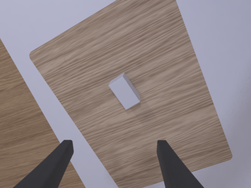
Which of the surface at (248, 153) and the block located at (125, 91) is at the greater distance from the camera?
a: the block located at (125, 91)
b: the surface at (248, 153)
b

Camera-wise, the surface at (150, 170) or the surface at (249, 127), which is closer?
a: the surface at (150, 170)
b: the surface at (249, 127)
b

How far into the scene is the surface at (109, 181), counting from the camera?
a: 397 millimetres
b: 187 millimetres
a

Which is closest to the camera between the surface at (220, 173) and the surface at (107, 69)?
a: the surface at (220, 173)
b: the surface at (107, 69)
b

Is it more than 100 millimetres from the camera to the surface at (157, 16)?
a: Yes
b: No
a

